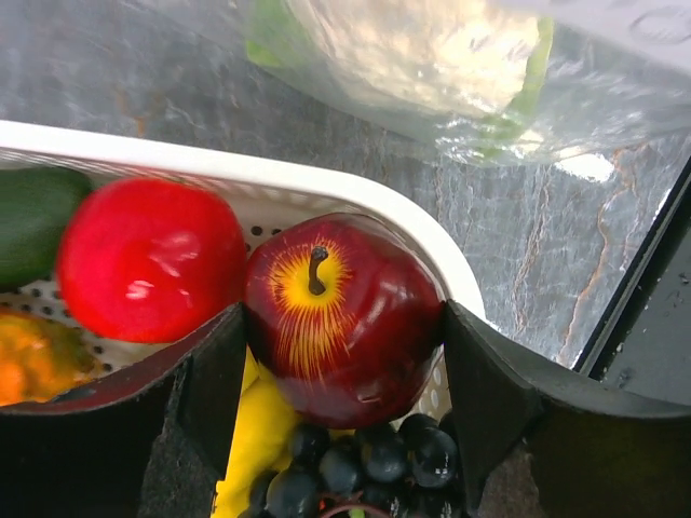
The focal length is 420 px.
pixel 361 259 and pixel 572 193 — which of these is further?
pixel 572 193

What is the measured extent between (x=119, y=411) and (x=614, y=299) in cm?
27.9

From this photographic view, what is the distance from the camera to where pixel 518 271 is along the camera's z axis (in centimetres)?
25.4

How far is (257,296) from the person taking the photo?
0.456ft

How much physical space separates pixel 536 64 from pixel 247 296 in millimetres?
141

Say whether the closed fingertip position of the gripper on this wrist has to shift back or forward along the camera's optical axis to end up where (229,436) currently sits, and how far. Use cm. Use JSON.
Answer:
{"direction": "back", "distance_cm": 3.2}

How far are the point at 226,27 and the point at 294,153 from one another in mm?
74

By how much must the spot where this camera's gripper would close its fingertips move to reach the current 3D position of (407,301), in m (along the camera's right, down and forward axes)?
(0.019, -0.006, -0.018)

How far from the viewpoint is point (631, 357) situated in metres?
0.268

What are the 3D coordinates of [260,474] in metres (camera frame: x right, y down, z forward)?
(-0.038, 0.089, 0.175)

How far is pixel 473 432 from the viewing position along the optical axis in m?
0.107

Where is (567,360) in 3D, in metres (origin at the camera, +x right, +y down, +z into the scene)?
(0.137, 0.064, 0.267)

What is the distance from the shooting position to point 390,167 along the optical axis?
9.44 inches

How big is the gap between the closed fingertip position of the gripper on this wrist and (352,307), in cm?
2.2

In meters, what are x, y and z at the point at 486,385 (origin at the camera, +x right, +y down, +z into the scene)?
(0.031, 0.029, 0.097)

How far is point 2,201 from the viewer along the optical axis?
7.36 inches

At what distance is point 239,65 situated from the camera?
22.7 centimetres

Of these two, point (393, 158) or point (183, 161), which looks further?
point (393, 158)

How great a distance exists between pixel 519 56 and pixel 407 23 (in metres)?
0.047

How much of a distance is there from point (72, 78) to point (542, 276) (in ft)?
0.949

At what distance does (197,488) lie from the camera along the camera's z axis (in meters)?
0.091

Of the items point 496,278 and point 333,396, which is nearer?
point 333,396

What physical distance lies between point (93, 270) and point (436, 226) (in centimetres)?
13.7

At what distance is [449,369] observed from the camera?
132mm

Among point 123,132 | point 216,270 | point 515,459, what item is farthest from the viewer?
point 123,132

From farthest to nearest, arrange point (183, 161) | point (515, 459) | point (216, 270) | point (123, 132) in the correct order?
point (123, 132)
point (216, 270)
point (183, 161)
point (515, 459)

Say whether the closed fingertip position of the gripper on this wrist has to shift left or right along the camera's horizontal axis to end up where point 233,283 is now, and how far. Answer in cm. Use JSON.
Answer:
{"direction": "left", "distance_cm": 5.2}
